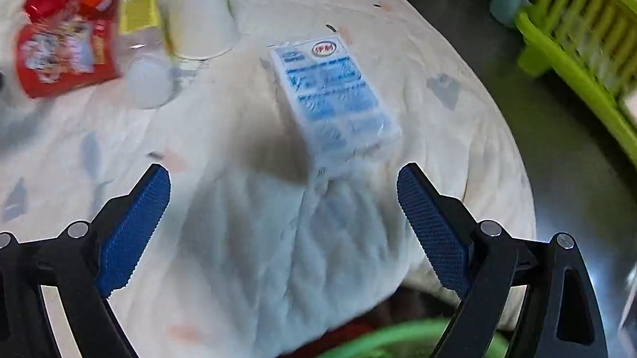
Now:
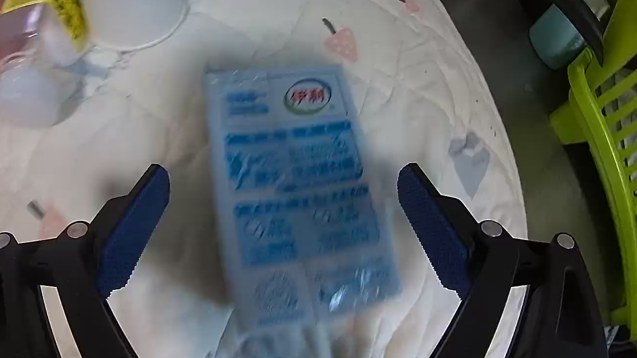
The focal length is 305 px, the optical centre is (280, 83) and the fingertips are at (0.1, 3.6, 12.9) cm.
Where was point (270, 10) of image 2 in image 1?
[292, 25]
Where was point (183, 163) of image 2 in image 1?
[257, 108]
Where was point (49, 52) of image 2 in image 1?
[158, 59]
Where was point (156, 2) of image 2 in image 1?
[223, 26]
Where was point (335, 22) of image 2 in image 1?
[334, 25]
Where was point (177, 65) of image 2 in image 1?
[242, 61]
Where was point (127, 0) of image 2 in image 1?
[207, 24]
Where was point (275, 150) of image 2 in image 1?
[312, 73]
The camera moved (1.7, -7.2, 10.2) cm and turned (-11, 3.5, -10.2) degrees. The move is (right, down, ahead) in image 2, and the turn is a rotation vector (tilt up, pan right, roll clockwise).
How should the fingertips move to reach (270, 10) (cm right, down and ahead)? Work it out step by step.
Match in image 1: (292, 25)
Lens distortion: small
Without the rotation = (292, 25) rotated by (11, -3.5, 10.2) degrees = (290, -37)
Parallax in y = -37 - 10 = -47 px
Pixels from centre = -37 - 83 = -120 px
Depth = (focal length * move down - pixels from centre * move ahead) / parallax = (305 * (-7.2) - (-120) * 10.2) / (-47) = (-2196 - (-1224)) / (-47) = -972 / (-47) = 20.7 cm
Right of the camera: about -0.7 cm
Down from the camera: about -5.2 cm
Offset = (right, down, depth) - fingertips = (-0.7, -5.2, 20.7) - (0.1, 3.6, 12.9) = (-0.8, -8.8, 7.8) cm
Would the fingertips close on that exact spot? no
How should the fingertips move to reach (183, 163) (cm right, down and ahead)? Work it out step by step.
Match in image 1: (257, 108)
Lens distortion: small
Without the rotation = (257, 108) rotated by (11, -3.5, 10.2) degrees = (239, 43)
Parallax in y = 43 - 163 = -120 px
Pixels from centre = 43 - 83 = -40 px
Depth = (focal length * move down - pixels from centre * move ahead) / parallax = (305 * (-7.2) - (-40) * 10.2) / (-120) = (-2196 - (-408)) / (-120) = -1788 / (-120) = 14.9 cm
Right of the camera: about -5.1 cm
Down from the camera: about 4.1 cm
Offset = (right, down, depth) - fingertips = (-5.1, 4.1, 14.9) - (0.1, 3.6, 12.9) = (-5.2, 0.5, 2.0) cm
Would the fingertips close on that exact spot? no
